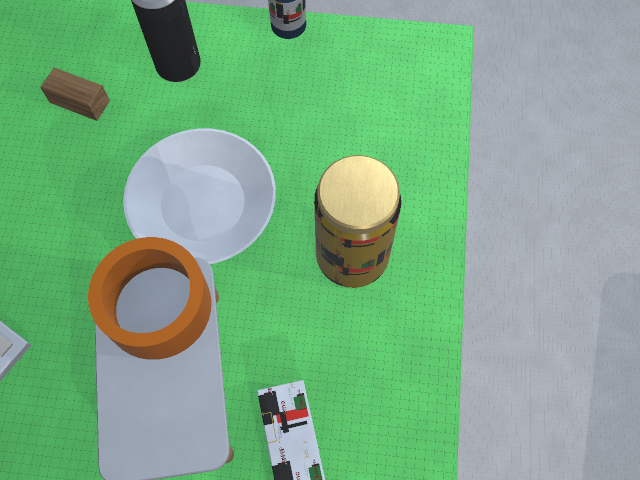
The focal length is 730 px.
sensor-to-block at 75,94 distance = 0.8 meters
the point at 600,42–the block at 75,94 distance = 1.5 meters
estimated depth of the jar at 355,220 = 0.6 meters
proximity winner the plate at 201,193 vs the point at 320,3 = The plate at 201,193
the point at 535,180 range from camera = 1.7 meters
